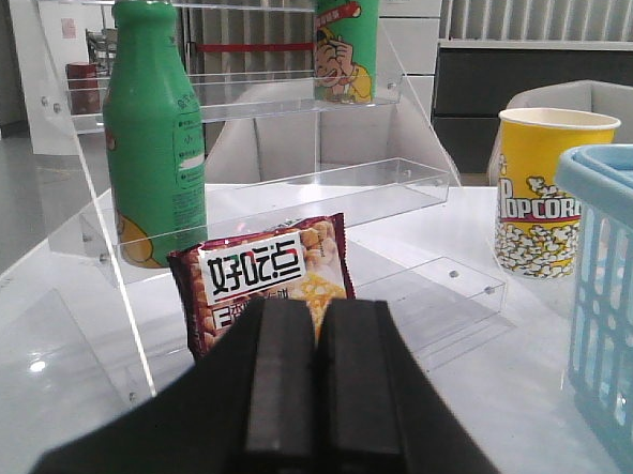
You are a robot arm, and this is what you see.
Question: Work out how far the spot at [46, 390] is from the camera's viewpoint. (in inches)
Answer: Its depth is about 16.3 inches.

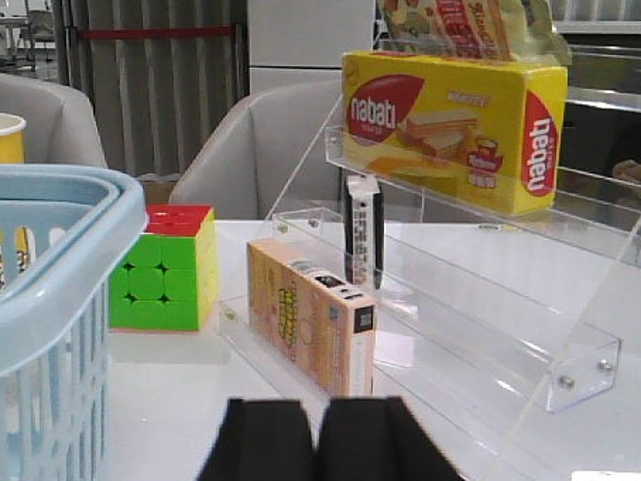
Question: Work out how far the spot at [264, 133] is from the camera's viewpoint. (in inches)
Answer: Its depth is about 43.3 inches.

